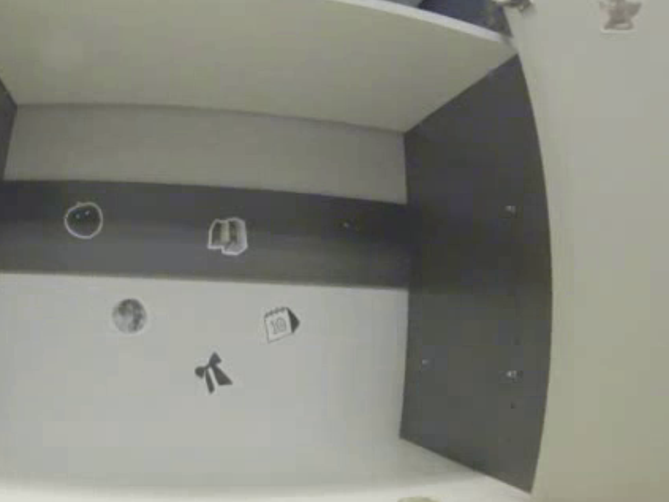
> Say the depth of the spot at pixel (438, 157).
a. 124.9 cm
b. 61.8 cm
b
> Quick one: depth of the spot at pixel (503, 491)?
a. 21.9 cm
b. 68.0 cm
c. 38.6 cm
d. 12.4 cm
c
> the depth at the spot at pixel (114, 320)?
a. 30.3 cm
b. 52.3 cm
b
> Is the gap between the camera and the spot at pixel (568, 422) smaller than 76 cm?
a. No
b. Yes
b
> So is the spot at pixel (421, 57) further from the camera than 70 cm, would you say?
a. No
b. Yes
a
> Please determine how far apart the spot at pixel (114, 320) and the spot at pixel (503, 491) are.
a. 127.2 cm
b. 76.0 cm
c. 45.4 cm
c
